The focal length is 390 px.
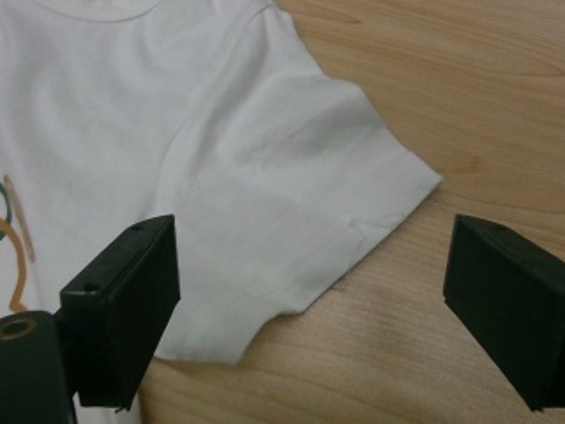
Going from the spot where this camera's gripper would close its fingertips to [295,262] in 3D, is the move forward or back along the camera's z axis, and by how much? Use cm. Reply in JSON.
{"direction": "forward", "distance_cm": 3.7}

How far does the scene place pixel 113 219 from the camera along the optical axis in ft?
0.525

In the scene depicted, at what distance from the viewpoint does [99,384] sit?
0.065m

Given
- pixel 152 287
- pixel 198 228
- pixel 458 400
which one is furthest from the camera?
pixel 198 228

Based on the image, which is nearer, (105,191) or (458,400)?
(458,400)

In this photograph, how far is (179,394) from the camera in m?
0.134

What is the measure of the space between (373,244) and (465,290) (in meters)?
0.059

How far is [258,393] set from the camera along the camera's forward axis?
0.133 metres

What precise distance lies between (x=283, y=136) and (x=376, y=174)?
0.044 m

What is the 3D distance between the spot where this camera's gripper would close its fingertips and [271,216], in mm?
47

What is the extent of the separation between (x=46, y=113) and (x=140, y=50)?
0.055m

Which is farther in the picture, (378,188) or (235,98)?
(235,98)

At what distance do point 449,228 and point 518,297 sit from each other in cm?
8.0

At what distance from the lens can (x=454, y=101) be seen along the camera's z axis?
17.3 cm

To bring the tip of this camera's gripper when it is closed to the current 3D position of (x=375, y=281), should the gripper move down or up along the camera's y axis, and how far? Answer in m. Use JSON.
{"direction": "down", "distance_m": 0.020}

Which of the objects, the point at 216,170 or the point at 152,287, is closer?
the point at 152,287

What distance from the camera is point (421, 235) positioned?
5.93 inches

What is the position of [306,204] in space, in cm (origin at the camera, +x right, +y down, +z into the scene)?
(1.0, -0.3, 15.8)

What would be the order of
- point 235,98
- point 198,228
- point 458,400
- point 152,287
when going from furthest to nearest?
point 235,98 → point 198,228 → point 458,400 → point 152,287

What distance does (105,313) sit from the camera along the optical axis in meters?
0.062

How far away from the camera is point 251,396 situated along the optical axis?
0.434 feet

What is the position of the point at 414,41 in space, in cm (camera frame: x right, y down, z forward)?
(6.4, -8.4, 18.8)

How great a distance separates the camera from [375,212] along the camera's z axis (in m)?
0.155

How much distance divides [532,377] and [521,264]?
0.068 feet

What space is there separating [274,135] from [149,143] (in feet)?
0.187

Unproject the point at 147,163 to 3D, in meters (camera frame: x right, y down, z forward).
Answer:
(-0.060, -0.022, 0.169)

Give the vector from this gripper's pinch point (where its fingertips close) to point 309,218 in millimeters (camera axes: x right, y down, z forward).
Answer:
(3, -4, 43)
